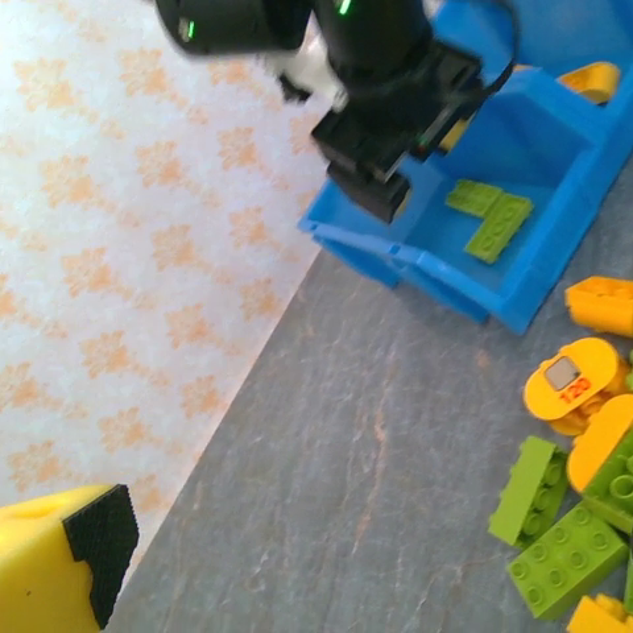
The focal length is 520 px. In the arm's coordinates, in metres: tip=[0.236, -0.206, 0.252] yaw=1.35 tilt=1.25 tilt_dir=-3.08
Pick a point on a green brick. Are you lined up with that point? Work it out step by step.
Green brick: pixel (533, 495)
Where the gripper would land if lowered vertically: right of the image
Error right in the image ≈ -0.066 m
Error up in the image ≈ 0.079 m
Image right, in the arm's axes = (cos(yaw), sin(yaw)) = (cos(1.35), sin(1.35)) = (0.219, 0.976)
Image up, in the arm's axes = (-sin(yaw), cos(yaw)) = (-0.976, 0.219)
Move = error right · image right + error up · image up = -0.066 · (0.219, 0.976) + 0.079 · (-0.976, 0.219) = (-0.092, -0.047) m
Goal = tip + move = (0.236, -0.206) + (-0.092, -0.047) = (0.144, -0.253) m
Distance to move = √((-0.092)² + (-0.047)²) = 0.103 m
Lined up (within 0.02 m)? 0.103 ≥ 0.02, so no
